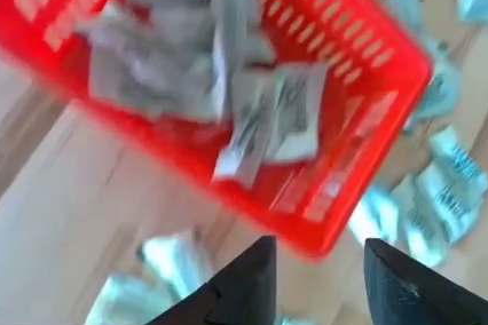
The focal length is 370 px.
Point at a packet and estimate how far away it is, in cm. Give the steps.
Pixel: (300, 76)
Edges: (291, 161), (302, 63)
Apparent span = √((302 − 291)² + (161 − 63)²) = 99 px
Actual span ≈ 5.7 cm
Distance from the camera = focal length × actual span ÷ apparent span = 370 × 5.7 ÷ 99 = 21.3 cm
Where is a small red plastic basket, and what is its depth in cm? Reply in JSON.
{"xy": [328, 25], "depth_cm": 18.8}
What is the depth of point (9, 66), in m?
0.161
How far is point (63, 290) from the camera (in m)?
0.171
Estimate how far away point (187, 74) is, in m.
0.179
